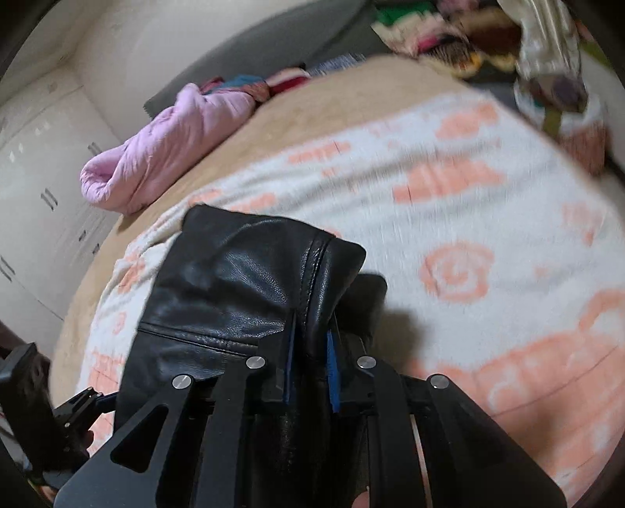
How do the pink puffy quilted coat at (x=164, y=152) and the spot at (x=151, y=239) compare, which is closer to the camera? the spot at (x=151, y=239)
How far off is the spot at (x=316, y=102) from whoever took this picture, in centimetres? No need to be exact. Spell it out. seventy-three centimetres
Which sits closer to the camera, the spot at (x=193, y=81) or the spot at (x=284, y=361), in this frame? the spot at (x=284, y=361)
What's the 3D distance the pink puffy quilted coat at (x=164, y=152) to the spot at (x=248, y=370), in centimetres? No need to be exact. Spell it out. one hundred three centimetres
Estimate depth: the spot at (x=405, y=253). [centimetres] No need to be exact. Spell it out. twenty-two centimetres
